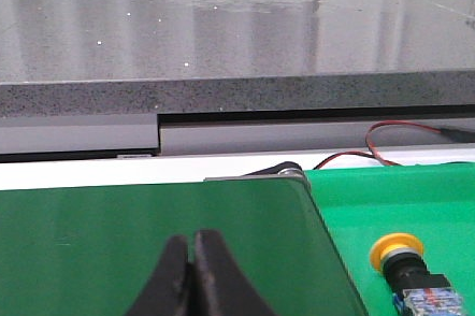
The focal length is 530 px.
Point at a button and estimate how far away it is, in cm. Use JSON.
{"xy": [417, 288], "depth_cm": 34.2}
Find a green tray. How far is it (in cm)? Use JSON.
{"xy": [471, 205], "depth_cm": 47.7}
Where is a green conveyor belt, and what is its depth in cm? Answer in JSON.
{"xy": [73, 261], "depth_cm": 31.8}
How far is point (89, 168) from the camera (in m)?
0.566
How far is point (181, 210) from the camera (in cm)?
36.7
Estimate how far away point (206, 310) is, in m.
0.084
